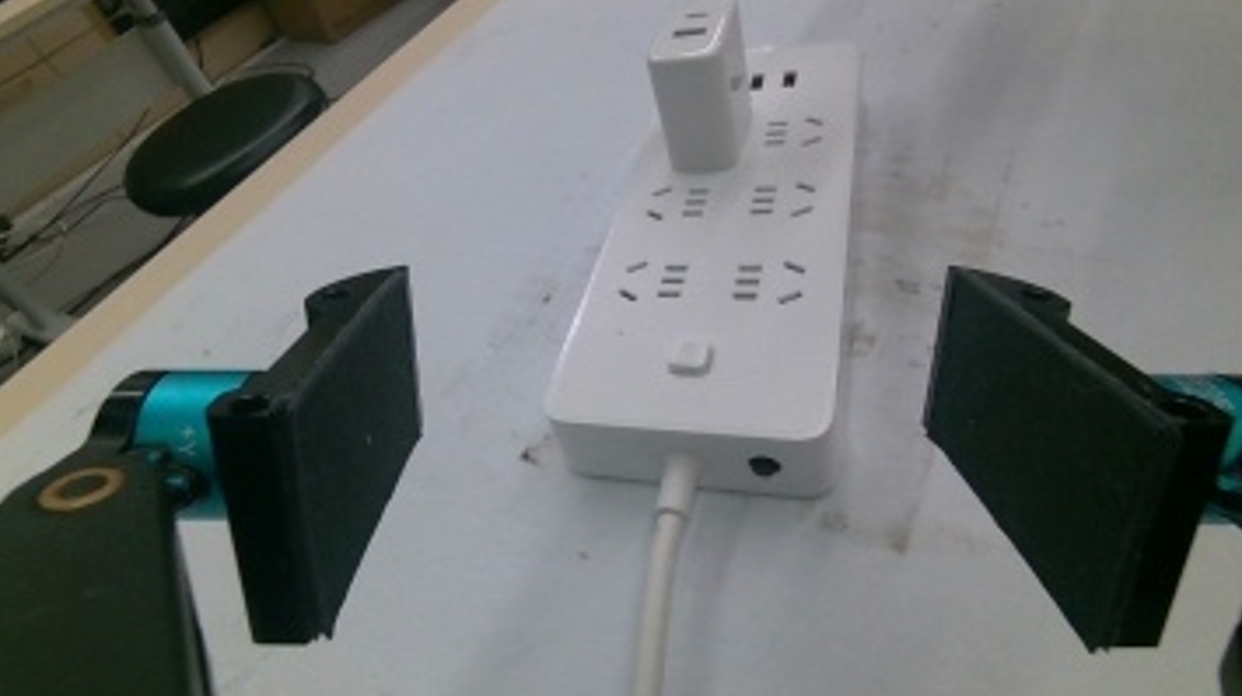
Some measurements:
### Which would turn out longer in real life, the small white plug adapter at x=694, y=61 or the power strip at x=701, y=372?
The power strip.

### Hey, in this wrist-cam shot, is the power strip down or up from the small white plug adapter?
Down.

